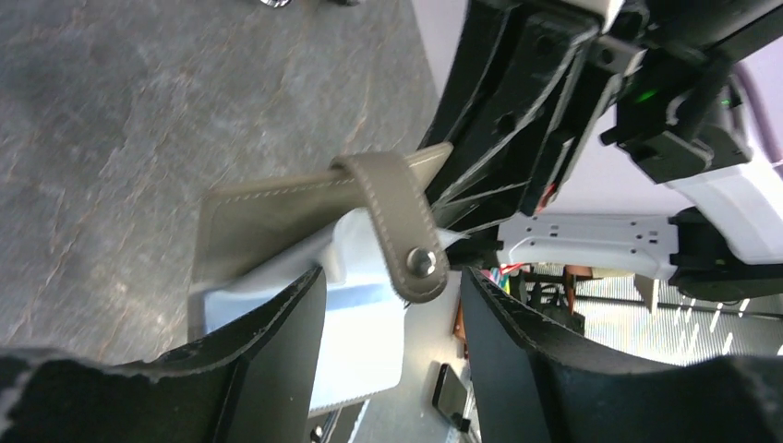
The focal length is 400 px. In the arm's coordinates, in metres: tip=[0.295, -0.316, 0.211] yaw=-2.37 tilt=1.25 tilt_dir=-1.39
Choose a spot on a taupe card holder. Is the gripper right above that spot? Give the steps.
Taupe card holder: pixel (265, 214)
Where the gripper would land: (116, 257)
Error right in the picture ≈ -0.045 m, ignoring height (the point only appears right of the landing spot because of the viewpoint)
Error up in the picture ≈ 0.020 m
Picture right, in the arm's axes = (cos(yaw), sin(yaw)) = (cos(-2.37), sin(-2.37)) = (-0.717, -0.697)
Picture up, in the arm's axes = (-sin(yaw), cos(yaw)) = (0.697, -0.717)
Move = error right × picture right + error up × picture up = -0.045 × (-0.717, -0.697) + 0.020 × (0.697, -0.717) = (0.046, 0.017) m
Goal = tip + move = (0.295, -0.316) + (0.046, 0.017) = (0.341, -0.299) m
Length of the move = √(0.046² + 0.017²) = 0.049 m
Lined up (within 0.02 m)? 0.049 ≥ 0.02, so no
